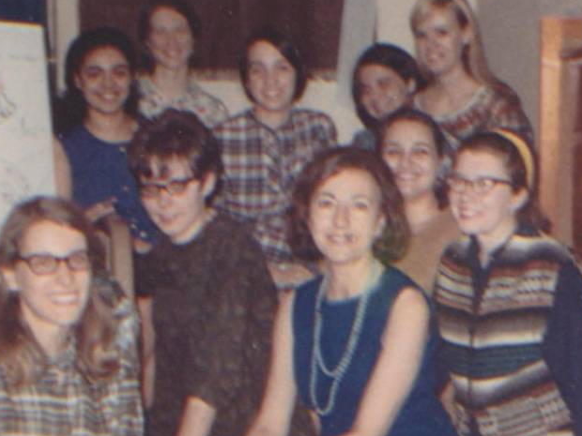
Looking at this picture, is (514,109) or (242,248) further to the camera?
(514,109)

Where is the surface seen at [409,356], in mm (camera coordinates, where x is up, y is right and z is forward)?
(-250, 214, 2104)

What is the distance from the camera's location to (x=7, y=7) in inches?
170

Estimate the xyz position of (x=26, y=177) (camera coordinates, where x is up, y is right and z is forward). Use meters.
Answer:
(0.07, -0.46, 2.07)

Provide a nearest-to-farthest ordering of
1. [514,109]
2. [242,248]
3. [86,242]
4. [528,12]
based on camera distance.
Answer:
[86,242] → [242,248] → [514,109] → [528,12]

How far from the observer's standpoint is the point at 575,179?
2645mm

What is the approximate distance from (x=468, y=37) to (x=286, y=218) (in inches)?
38.8

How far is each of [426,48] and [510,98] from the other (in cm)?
26

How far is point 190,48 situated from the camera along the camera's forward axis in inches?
132

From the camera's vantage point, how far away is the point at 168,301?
235cm

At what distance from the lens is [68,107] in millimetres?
3175

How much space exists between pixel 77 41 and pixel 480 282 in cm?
142

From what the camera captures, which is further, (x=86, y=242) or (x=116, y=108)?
(x=116, y=108)

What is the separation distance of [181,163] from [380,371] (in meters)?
0.63

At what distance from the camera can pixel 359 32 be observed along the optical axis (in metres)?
4.49

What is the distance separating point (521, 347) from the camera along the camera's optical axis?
7.17 ft

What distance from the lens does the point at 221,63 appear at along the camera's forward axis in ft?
14.5

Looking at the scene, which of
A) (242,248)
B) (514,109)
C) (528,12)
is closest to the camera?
(242,248)

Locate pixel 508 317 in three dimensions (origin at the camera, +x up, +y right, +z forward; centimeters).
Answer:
(-19, 41, 220)

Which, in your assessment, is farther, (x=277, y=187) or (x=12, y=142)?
(x=277, y=187)

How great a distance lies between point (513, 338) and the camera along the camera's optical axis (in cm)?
219

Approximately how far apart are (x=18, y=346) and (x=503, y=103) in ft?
5.30

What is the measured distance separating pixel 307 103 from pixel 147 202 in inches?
85.2
